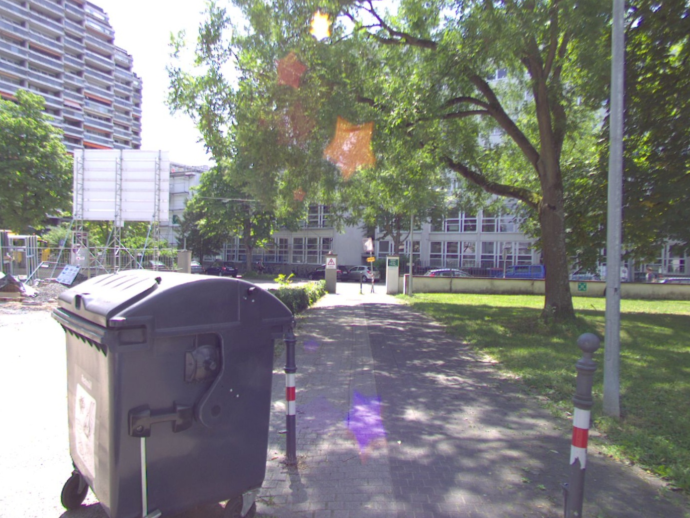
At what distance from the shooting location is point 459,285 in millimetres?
24482

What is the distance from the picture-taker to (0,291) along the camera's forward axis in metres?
16.0

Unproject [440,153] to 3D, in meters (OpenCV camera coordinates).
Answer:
(2.47, -2.69, 13.32)

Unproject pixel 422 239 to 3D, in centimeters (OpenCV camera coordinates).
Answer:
(831, -211, 5498)

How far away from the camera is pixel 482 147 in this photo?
46.4ft

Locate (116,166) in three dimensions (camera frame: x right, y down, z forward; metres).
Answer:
(-11.51, -4.49, 24.03)

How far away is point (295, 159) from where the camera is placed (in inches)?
363

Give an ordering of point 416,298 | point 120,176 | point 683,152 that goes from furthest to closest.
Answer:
point 120,176, point 416,298, point 683,152

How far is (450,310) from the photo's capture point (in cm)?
1439

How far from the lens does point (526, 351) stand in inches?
302

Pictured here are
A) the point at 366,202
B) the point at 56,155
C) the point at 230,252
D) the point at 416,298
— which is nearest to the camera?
the point at 366,202

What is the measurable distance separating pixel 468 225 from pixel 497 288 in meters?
31.2

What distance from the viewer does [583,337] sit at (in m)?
9.61

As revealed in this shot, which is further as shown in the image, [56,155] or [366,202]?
[56,155]

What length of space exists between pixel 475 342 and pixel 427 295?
13.3 metres

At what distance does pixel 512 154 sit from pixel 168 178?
16800 millimetres

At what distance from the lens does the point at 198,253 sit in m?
48.9

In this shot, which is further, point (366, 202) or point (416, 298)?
point (416, 298)

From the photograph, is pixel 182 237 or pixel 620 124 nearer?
pixel 620 124

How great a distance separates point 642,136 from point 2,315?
2028 centimetres

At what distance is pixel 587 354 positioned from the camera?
7588 mm

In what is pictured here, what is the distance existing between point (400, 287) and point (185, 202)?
3075 centimetres

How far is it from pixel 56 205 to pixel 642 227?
2866cm
